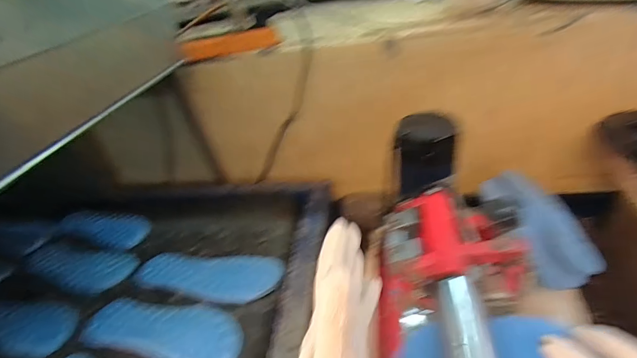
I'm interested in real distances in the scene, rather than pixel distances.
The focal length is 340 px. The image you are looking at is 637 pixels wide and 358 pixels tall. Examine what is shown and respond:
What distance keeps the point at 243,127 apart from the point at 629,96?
2.210 ft

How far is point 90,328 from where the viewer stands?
0.512 m

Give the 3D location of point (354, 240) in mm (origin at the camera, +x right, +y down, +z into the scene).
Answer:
(31, 53, 292)

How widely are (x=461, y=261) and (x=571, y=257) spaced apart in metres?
0.267

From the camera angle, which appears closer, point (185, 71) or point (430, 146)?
point (430, 146)

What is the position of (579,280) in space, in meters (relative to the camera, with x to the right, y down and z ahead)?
(0.366, 0.142, 0.473)

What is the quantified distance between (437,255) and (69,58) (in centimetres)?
53.0

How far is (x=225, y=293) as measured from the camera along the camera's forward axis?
0.530m

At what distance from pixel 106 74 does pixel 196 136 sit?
22.5cm

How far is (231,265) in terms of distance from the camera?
573 millimetres

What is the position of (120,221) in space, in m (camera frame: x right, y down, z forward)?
(-0.419, 0.089, 0.712)

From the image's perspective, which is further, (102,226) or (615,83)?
(102,226)

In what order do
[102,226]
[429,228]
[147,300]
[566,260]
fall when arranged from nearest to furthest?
[429,228]
[566,260]
[147,300]
[102,226]

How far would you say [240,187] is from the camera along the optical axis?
0.728m

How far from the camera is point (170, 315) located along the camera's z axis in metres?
0.508

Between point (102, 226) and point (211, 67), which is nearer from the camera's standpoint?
point (211, 67)

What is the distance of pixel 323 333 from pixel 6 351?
567 millimetres

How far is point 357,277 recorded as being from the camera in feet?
0.968

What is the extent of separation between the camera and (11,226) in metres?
0.729

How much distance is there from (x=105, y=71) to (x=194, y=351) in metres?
0.442

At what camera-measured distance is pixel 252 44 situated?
24.92 inches

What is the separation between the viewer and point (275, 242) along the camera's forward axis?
610 mm

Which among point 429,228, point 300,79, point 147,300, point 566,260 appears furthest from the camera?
point 300,79
